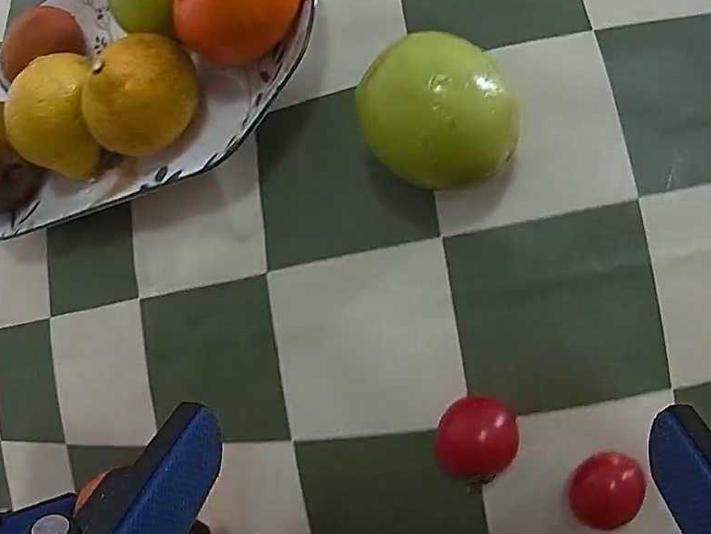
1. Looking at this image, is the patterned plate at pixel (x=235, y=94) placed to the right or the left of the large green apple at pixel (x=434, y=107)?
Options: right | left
left
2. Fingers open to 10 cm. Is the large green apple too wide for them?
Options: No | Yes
No
